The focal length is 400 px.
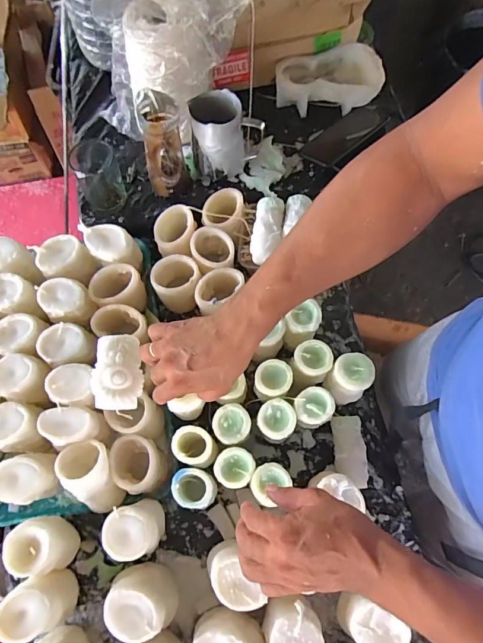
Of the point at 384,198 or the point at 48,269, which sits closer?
the point at 384,198

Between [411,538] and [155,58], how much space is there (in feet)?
2.552

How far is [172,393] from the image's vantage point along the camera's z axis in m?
0.434

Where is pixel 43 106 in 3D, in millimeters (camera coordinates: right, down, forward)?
(-648, -695, 1326)

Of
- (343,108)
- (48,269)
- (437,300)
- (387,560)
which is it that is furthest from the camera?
(437,300)

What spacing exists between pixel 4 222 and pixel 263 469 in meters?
1.477

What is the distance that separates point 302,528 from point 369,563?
0.196 feet

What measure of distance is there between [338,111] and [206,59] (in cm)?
28.7

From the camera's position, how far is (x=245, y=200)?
0.681m

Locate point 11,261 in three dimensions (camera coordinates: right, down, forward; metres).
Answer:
(-0.347, -0.088, 0.588)

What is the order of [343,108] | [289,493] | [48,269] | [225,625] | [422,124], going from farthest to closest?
1. [343,108]
2. [48,269]
3. [225,625]
4. [289,493]
5. [422,124]

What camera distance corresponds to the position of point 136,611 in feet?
1.389

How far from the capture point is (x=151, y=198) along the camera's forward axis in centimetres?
69.8

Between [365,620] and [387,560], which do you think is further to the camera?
[365,620]

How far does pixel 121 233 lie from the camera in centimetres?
60.9

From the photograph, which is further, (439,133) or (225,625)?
(225,625)

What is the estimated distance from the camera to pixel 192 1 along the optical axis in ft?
1.971

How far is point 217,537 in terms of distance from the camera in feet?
1.818

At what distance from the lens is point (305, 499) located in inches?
14.83

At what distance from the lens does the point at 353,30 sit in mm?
763

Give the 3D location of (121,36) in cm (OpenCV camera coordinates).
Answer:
(-17.4, -40.7, 60.2)

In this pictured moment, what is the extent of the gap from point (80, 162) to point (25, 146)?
93.2 cm

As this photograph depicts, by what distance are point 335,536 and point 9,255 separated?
574mm
